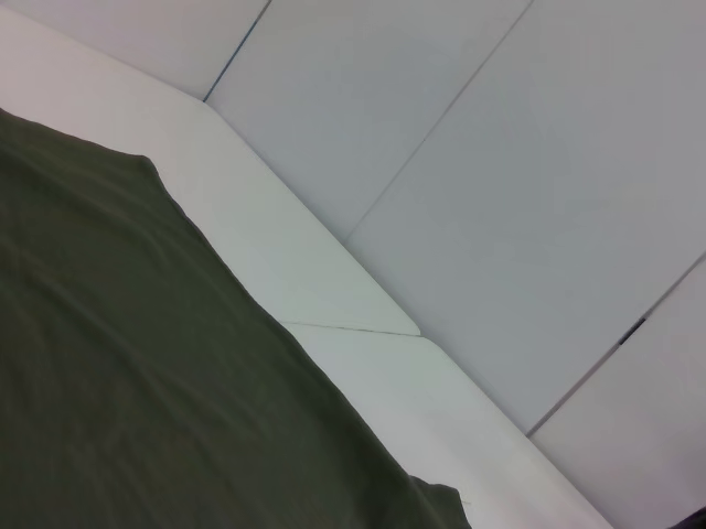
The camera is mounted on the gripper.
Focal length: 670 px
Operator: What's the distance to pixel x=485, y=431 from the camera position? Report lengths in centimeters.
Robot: Approximately 74.6 centimeters.
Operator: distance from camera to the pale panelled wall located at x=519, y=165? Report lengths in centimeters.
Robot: Looks like 86.9 centimeters.
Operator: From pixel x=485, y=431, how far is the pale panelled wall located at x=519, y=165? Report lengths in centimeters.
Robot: Around 34.3 centimeters.
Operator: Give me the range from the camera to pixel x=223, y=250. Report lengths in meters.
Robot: About 0.678 meters.
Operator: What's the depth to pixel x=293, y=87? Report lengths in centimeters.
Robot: Pixel x=293, y=87 sits about 107.9 centimeters away.
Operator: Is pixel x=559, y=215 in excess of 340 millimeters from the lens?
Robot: Yes.
